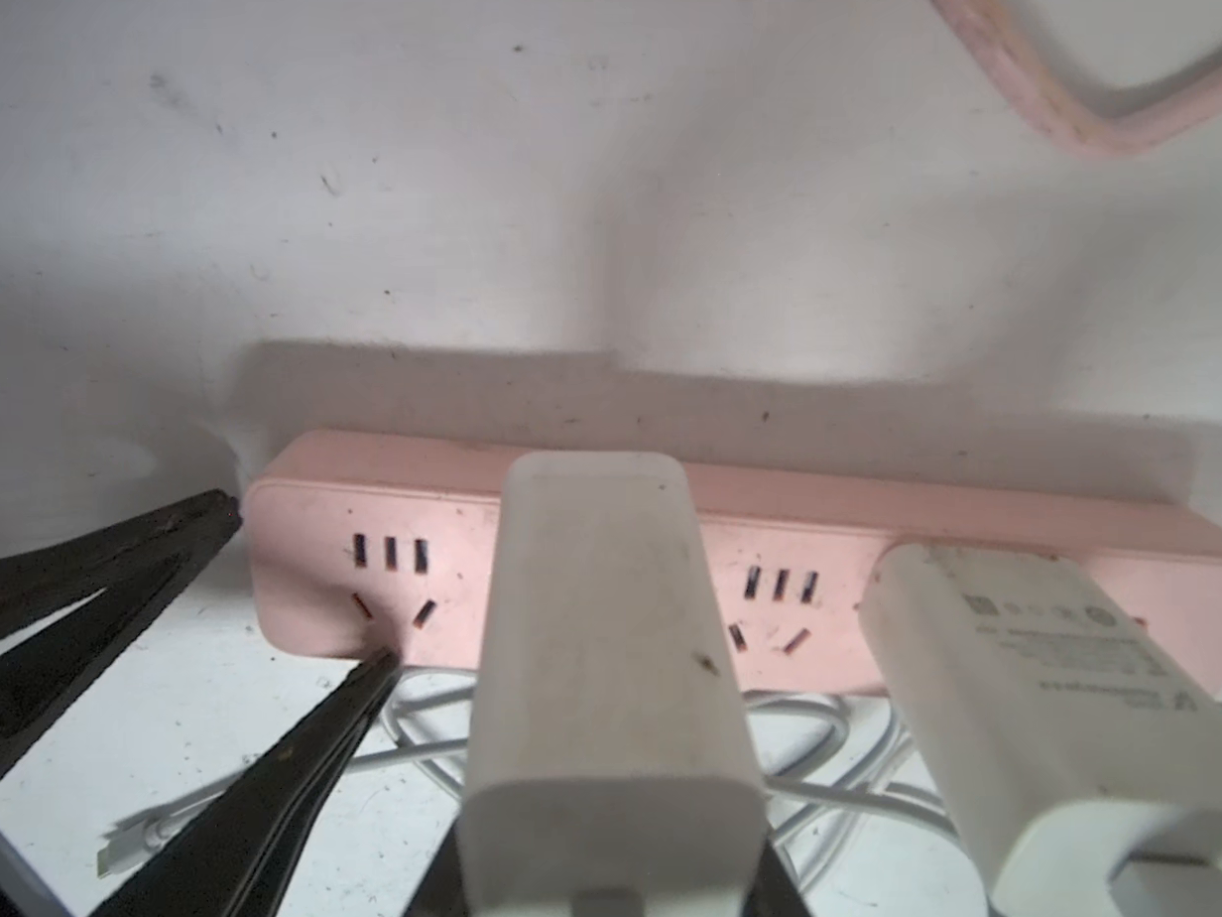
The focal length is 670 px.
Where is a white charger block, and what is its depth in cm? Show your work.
Position in the image: (617, 799)
Edges: (469, 738), (751, 741)
Size in pixels = √((751 − 469)² + (741 − 738)²) = 282 px
True size ≈ 2.9 cm
Distance from the camera = focal length × true size / size in pixels = 670 × 2.9 / 282 = 6.9 cm
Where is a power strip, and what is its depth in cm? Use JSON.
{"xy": [372, 513], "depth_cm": 13.4}
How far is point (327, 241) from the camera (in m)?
0.14
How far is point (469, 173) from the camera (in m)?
0.13
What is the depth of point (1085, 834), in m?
0.10
